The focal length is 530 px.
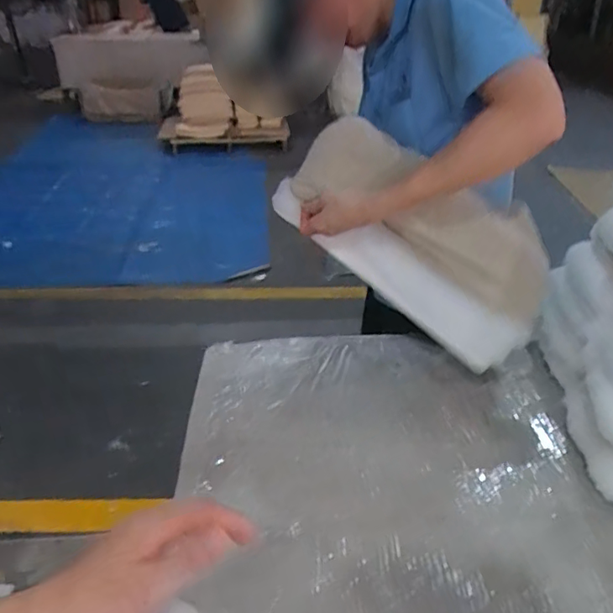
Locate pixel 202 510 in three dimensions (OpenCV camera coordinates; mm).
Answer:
(-79, 155, 404)

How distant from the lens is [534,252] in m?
0.857

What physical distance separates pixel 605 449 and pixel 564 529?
0.126m

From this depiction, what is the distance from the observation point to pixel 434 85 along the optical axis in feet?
2.782

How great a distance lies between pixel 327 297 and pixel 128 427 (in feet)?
3.762

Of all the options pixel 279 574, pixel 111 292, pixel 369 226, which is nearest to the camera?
pixel 279 574

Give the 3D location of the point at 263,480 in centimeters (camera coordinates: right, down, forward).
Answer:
(-6.6, 26.4, 80.4)

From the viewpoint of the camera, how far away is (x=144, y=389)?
2.075 m

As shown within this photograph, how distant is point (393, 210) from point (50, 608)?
0.640 meters

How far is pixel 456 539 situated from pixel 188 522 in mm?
442

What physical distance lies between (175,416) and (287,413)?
1.136m

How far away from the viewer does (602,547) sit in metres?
0.690

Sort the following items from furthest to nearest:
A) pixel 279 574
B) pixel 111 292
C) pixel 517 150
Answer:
pixel 111 292 → pixel 517 150 → pixel 279 574

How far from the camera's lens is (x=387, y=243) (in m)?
0.850

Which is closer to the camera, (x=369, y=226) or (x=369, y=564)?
(x=369, y=564)

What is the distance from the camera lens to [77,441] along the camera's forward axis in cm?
182.1

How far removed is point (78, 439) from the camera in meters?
1.828

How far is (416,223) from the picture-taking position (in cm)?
81.4

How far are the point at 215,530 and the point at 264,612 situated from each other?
0.303 metres

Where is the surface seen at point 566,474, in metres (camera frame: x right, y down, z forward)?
(0.387, 0.249, 0.789)

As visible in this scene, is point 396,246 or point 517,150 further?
point 396,246

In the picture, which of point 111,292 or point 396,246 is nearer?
point 396,246

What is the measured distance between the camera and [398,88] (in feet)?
3.022
